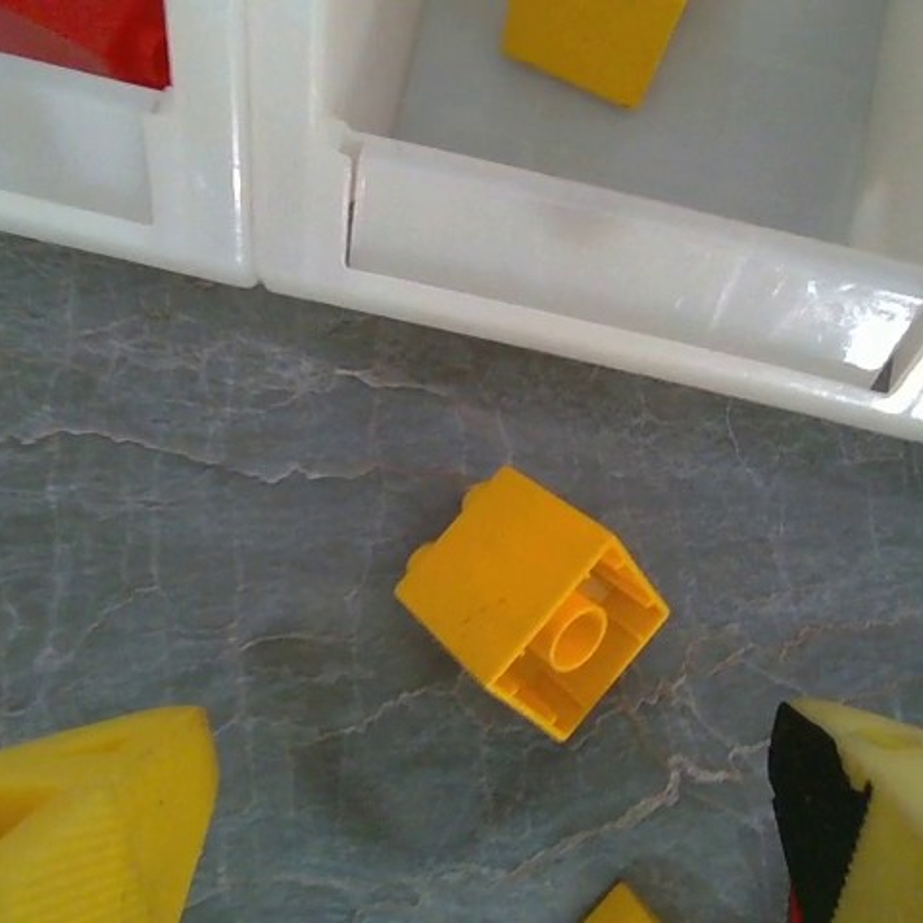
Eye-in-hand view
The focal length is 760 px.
horizontal and vertical gripper correction for the small red lego at pixel (95, 37) - 66 mm to the left, then 82 mm up.
the yellow brick at pixel (604, 47) distance (gripper tips) - 128 mm.
remaining stroke from the jaw tips to the small red lego at pixel (95, 37) - 75 mm.
